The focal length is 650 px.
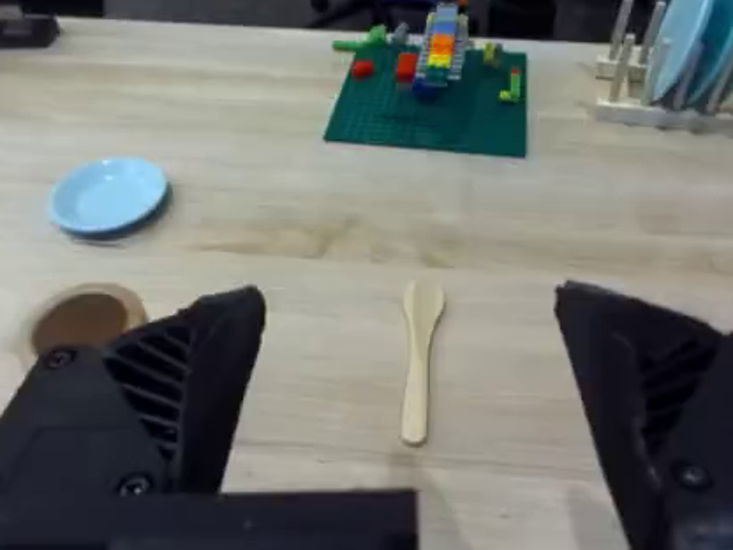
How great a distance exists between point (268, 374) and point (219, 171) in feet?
0.625

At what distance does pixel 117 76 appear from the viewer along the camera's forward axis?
588 millimetres

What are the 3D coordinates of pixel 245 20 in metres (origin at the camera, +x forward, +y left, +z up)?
(2.469, 0.462, 0.979)

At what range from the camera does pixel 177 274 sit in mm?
421

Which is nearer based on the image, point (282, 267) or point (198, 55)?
point (282, 267)

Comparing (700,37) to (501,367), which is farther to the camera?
(700,37)

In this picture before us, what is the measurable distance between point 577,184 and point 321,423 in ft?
0.861

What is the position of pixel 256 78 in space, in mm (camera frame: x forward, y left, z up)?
(581, 99, 177)

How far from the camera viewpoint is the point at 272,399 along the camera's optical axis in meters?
0.356

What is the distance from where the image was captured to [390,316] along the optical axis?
39.1 cm

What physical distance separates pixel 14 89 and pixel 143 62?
11.0 cm

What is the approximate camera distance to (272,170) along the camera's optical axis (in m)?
0.490

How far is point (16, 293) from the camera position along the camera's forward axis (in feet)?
1.361

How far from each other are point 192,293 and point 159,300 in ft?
0.066

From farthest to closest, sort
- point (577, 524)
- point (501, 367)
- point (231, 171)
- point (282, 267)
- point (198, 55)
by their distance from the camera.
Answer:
point (198, 55) → point (231, 171) → point (282, 267) → point (501, 367) → point (577, 524)

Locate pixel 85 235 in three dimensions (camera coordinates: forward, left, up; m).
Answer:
(0.448, 0.190, 0.027)

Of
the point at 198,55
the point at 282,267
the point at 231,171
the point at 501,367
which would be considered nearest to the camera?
the point at 501,367

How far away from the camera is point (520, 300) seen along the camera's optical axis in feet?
1.298

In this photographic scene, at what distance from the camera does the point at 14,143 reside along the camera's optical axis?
1.714 feet

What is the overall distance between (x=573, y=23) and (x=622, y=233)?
7.176 feet

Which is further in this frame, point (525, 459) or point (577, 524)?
point (525, 459)

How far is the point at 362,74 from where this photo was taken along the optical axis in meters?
0.570

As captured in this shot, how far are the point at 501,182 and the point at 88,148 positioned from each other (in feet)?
1.052
